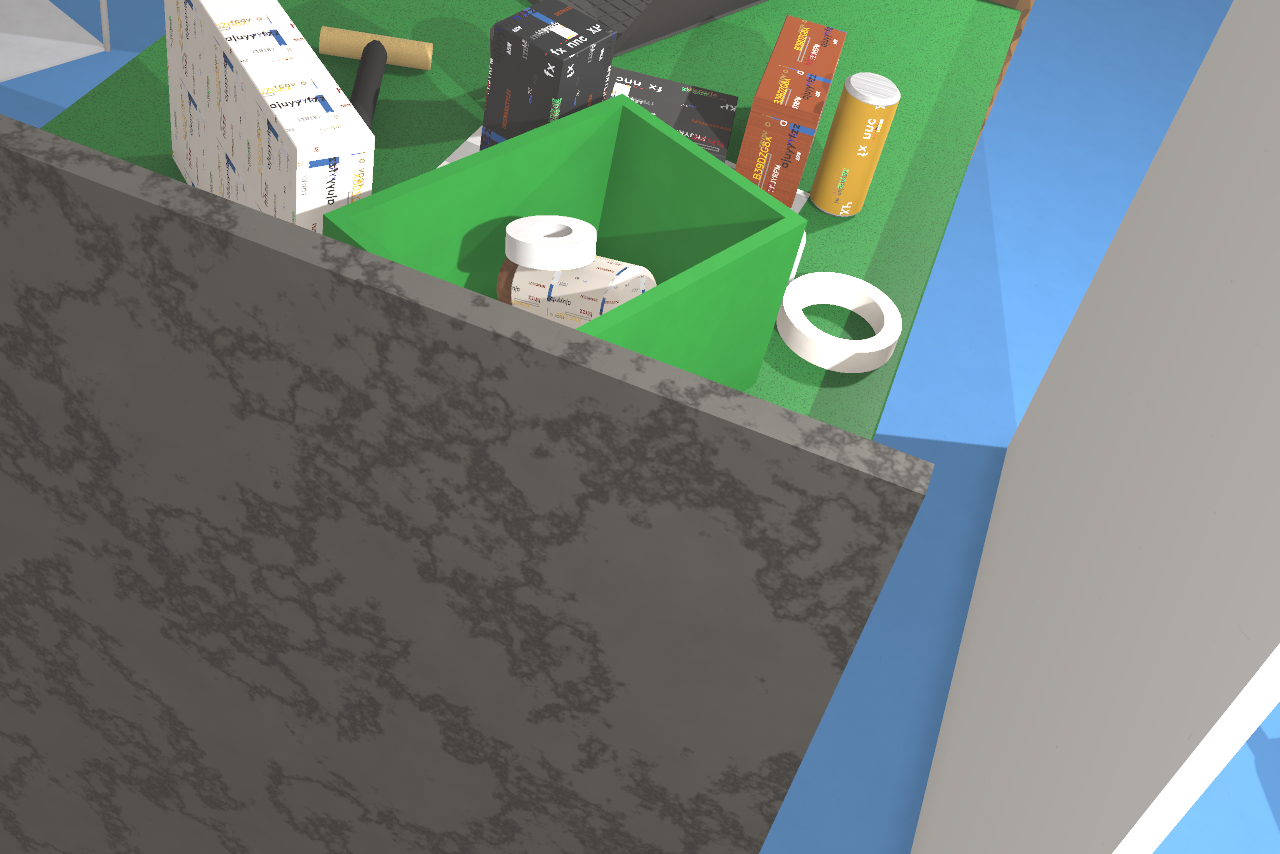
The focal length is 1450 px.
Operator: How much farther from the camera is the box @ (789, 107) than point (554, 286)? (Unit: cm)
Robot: 25.3 cm.
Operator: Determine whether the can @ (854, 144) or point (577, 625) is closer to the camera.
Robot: Point (577, 625) is closest.
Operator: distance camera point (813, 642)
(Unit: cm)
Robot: That's 66.7 cm.
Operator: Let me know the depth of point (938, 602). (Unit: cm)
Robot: 201.3 cm.
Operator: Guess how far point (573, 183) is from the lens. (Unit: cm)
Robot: Estimated at 118.9 cm.
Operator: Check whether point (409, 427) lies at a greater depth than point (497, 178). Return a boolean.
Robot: false
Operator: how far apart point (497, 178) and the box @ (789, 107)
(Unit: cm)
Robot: Just about 35.6 cm.
